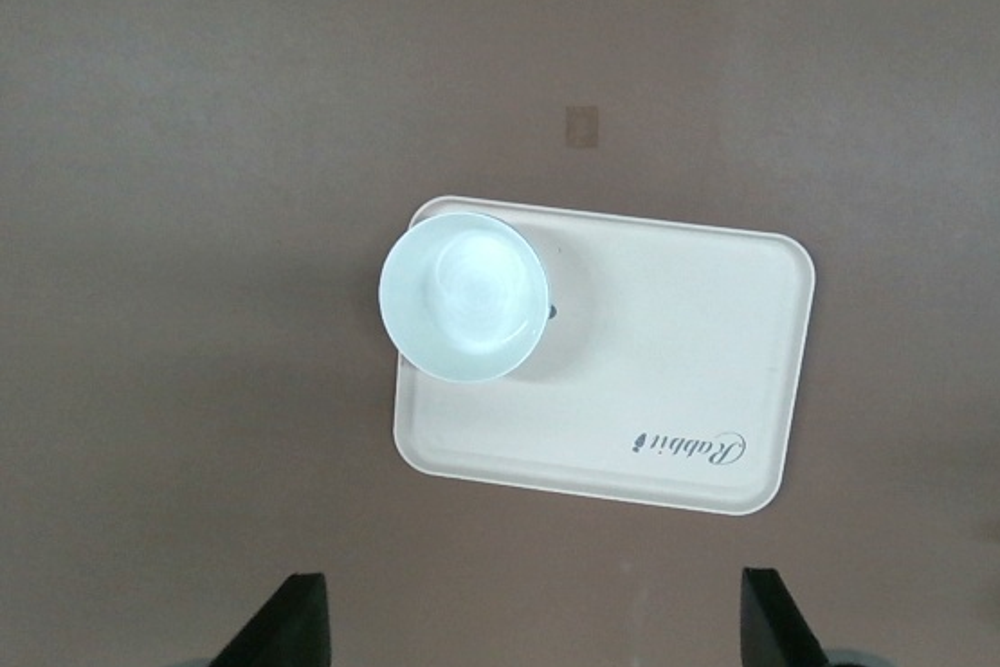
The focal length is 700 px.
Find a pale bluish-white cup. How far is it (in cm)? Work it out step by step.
Pixel: (465, 307)
Endpoints: (379, 297), (548, 297)
Apparent size = 548 - 379 = 169 px
Physical size ≈ 11.8 cm
Distance from the camera = focal length × physical size / apparent size = 700 × 11.8 / 169 = 48.9 cm
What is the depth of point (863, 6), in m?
0.491
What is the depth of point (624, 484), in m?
0.556
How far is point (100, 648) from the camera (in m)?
0.611
